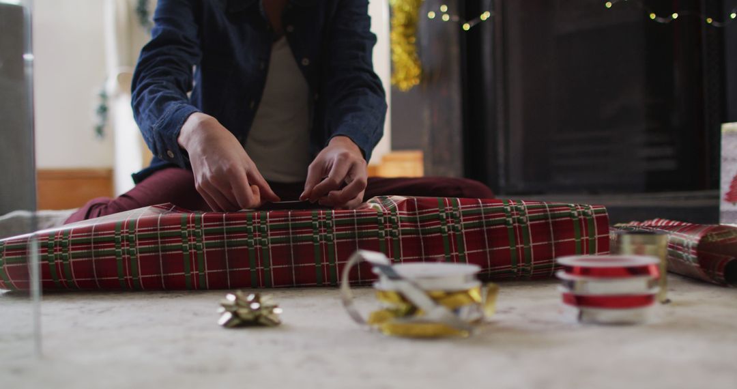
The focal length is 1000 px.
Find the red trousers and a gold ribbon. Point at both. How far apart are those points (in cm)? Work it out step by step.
Red trousers: at (192, 200), depth: about 160.7 cm
Gold ribbon: at (412, 316), depth: about 104.6 cm
Gap across the image: about 35.1 cm
Depth gap = 160.7 - 104.6 = 56.1 cm
Total distance = sqrt(gap across the image^2 + depth gap^2) = sqrt(35.1^2 + 56.1^2) = 66.2 cm
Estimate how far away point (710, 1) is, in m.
2.363
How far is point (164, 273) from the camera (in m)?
1.349
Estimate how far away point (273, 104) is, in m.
1.759
